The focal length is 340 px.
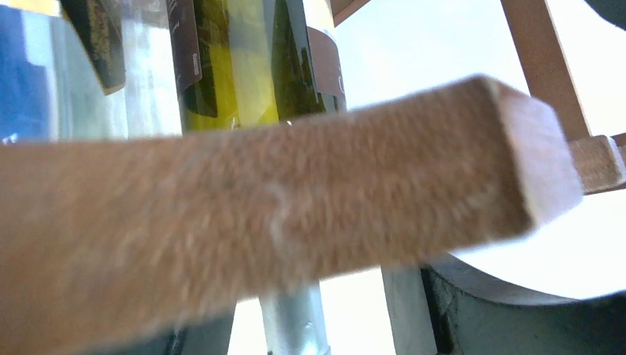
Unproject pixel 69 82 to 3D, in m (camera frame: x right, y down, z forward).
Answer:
(-0.054, -0.021, 0.074)

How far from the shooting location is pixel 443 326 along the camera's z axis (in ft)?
0.249

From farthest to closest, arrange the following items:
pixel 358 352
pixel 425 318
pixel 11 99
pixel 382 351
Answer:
pixel 382 351 > pixel 358 352 > pixel 425 318 > pixel 11 99

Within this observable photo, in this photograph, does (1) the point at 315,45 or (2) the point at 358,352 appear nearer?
(1) the point at 315,45

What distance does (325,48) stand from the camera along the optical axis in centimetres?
9.6

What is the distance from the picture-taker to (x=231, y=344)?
0.269 meters

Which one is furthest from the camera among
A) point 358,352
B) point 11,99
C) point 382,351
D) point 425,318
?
point 382,351

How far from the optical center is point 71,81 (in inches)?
2.94

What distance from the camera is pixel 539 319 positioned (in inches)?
1.80

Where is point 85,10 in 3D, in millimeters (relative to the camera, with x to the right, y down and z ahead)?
(-55, -40, 80)

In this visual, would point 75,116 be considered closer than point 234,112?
Yes

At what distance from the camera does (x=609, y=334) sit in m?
0.038

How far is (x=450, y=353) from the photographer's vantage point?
0.237 feet

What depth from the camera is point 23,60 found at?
6.5cm

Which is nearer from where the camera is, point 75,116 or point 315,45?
point 75,116

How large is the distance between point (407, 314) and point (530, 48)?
19.9 centimetres

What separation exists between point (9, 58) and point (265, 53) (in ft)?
0.189

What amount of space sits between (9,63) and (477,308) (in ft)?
0.320

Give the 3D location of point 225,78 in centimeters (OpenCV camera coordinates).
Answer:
(-2.6, -2.9, 9.9)

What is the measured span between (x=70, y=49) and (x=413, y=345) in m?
0.117

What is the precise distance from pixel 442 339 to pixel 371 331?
33.7 centimetres

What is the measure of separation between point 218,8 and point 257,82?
0.94 inches

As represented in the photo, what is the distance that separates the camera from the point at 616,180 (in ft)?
0.326
